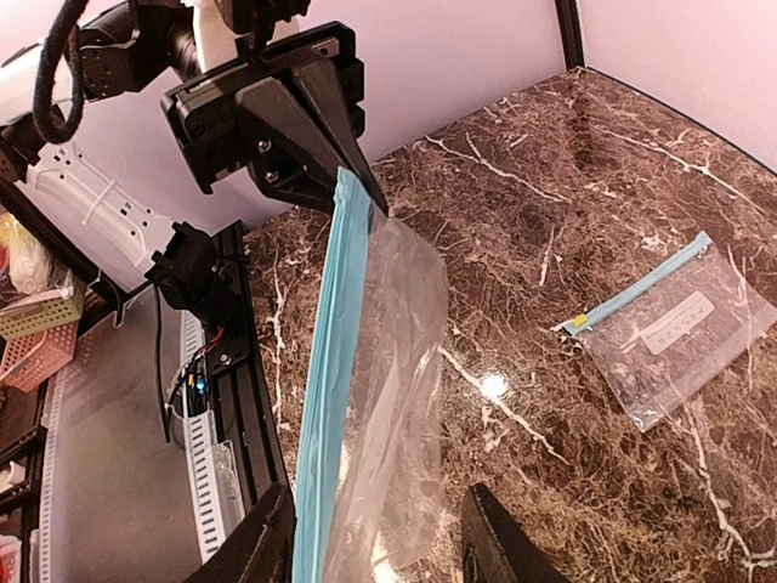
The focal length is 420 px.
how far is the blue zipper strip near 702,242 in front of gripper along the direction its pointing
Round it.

0.28 m

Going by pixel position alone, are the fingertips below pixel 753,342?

yes

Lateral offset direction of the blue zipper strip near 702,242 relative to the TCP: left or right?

right

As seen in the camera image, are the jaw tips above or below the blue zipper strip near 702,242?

below

